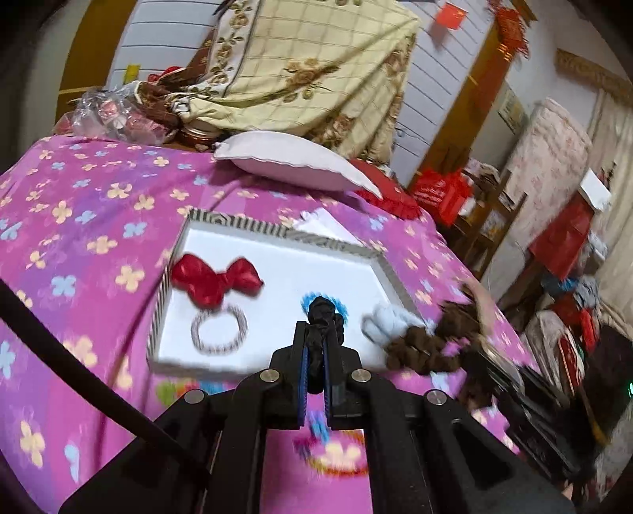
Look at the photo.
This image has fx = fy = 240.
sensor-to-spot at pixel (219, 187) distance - 45.5 cm
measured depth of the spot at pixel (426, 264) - 58.5 cm
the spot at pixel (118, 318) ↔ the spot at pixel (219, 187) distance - 35.1 cm
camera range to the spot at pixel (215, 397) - 6.9 cm
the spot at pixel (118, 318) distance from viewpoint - 17.7 cm
